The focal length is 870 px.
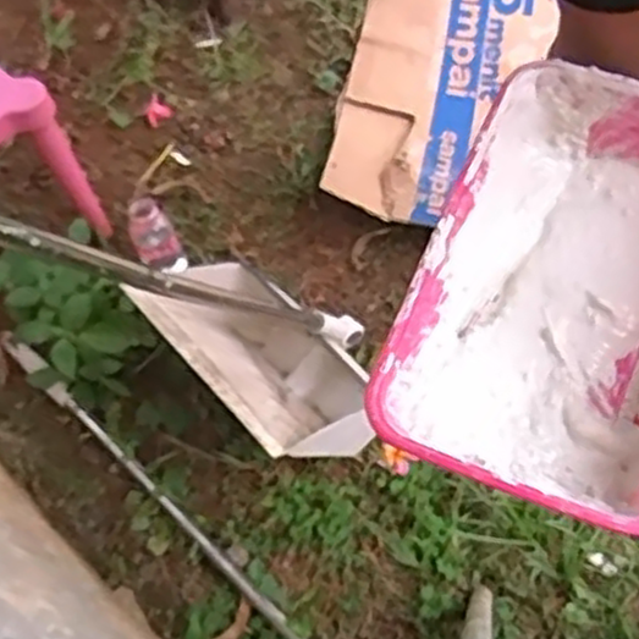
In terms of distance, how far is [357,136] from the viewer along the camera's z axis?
3.801 ft

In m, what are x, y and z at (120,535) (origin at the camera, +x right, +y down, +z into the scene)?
(-0.221, 0.245, 1.008)

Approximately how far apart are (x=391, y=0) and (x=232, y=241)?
1.456 feet

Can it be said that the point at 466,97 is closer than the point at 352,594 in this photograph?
No

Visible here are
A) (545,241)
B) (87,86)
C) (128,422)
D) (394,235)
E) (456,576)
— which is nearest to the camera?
(545,241)

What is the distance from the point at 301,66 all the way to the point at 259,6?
123 mm

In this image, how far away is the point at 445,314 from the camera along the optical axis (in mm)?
346

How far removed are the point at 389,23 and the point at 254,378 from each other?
0.626 metres

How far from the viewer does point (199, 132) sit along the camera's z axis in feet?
4.082

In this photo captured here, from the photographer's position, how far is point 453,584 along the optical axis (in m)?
0.913

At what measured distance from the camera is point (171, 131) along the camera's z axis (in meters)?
1.251

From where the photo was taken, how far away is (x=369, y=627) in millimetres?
924

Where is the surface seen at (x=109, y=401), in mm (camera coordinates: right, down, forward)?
(-241, 96, 1051)

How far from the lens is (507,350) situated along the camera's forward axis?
0.354 meters

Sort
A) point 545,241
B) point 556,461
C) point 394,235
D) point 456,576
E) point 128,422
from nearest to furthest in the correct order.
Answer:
point 556,461, point 545,241, point 456,576, point 128,422, point 394,235

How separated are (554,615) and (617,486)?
0.647 m

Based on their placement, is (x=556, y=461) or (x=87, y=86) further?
(x=87, y=86)

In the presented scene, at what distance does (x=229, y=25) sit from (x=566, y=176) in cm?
103.3

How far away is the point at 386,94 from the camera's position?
1243 mm

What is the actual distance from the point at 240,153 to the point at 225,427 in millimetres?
404

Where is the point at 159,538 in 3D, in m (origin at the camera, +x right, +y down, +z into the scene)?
(-0.176, 0.245, 0.993)

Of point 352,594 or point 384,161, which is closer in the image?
point 352,594

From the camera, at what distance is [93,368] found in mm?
1007
